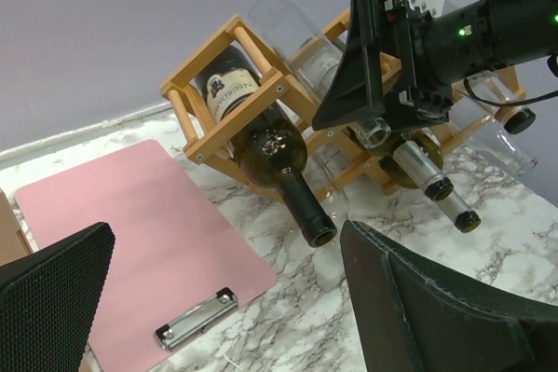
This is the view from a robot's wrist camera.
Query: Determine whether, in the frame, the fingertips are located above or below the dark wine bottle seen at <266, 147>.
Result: Below.
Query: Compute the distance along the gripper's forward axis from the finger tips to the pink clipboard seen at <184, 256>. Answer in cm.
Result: 16.9 cm.
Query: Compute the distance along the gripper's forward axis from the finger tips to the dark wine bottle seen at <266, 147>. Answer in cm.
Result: 20.4 cm.
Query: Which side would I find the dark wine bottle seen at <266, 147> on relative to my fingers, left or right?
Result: Right.
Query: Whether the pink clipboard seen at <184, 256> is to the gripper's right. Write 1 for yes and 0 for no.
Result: 0
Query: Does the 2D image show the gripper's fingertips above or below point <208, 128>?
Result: Below.
